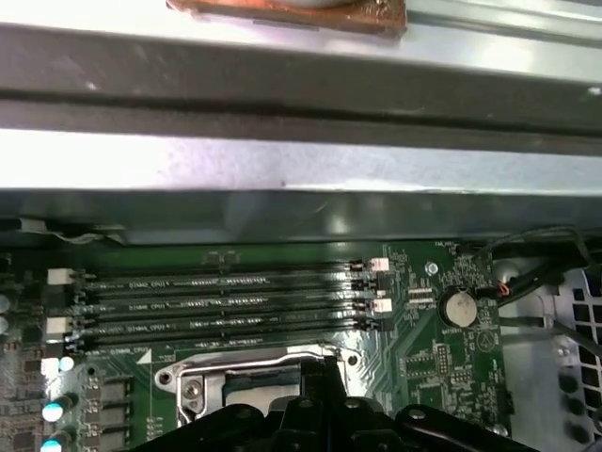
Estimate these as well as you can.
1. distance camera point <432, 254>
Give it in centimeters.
21.8 cm
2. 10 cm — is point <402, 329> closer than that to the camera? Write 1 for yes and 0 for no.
0
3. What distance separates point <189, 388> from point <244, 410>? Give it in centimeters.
8.0 cm
